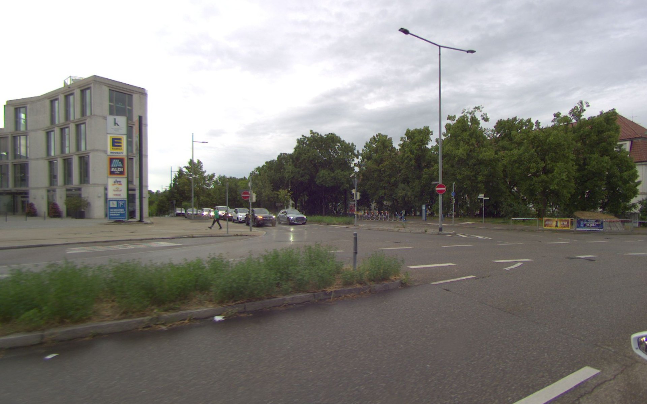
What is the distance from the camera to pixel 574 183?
37271mm

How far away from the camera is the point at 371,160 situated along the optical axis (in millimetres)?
55380

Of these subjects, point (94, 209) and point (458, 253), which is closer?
point (458, 253)

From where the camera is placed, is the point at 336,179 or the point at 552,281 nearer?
the point at 552,281

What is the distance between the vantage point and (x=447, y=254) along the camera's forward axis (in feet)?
33.6

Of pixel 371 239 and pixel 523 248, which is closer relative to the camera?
pixel 523 248

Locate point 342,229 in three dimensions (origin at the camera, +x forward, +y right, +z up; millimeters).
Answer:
(20871, 1053, -1529)

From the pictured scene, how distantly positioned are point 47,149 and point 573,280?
5905 centimetres

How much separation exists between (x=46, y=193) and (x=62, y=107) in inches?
461

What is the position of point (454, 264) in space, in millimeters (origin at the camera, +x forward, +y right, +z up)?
(8519, 3289, -1484)

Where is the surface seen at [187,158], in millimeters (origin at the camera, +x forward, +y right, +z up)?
(44131, -18391, 5833)

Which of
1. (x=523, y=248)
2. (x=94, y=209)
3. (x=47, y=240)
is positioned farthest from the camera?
(x=94, y=209)

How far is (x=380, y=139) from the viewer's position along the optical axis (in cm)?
5294

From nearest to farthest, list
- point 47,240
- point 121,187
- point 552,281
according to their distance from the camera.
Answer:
point 552,281 → point 47,240 → point 121,187

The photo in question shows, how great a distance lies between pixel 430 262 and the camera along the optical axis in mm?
8863

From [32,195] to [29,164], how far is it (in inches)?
170

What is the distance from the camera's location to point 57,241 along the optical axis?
49.7ft

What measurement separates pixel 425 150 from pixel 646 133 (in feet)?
107

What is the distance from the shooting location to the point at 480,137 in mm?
38651

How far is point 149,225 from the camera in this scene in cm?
2567

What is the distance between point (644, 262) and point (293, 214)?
25425 mm

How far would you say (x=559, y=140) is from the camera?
32.5m

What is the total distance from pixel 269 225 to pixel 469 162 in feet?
81.2
